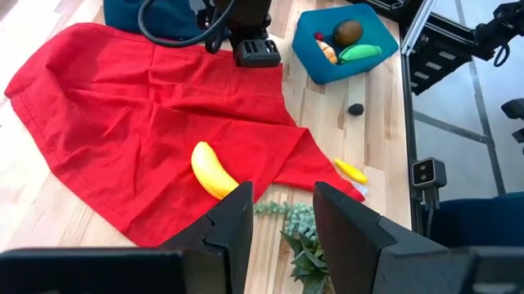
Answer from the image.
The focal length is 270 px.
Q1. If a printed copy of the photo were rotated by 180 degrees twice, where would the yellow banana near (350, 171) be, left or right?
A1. Right

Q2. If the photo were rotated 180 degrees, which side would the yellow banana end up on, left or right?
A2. Left

